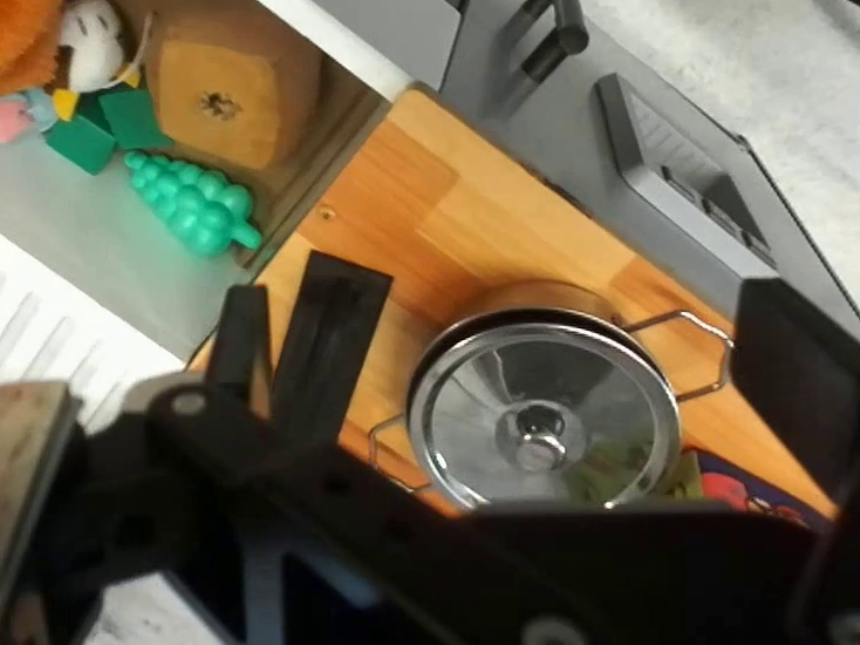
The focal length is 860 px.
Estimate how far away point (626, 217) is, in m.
0.390
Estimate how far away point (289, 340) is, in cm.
34.7
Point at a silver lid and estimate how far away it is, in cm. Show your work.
Location: (541, 420)
Opposite edges: (408, 410), (677, 407)
Size in pixels = sqrt((677 - 408)**2 + (410 - 407)**2) = 269 px
Real size ~ 9.6 cm
Depth = focal length * real size / size in pixels = 860 * 9.6 / 269 = 30.7 cm
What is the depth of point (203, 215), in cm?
43.1
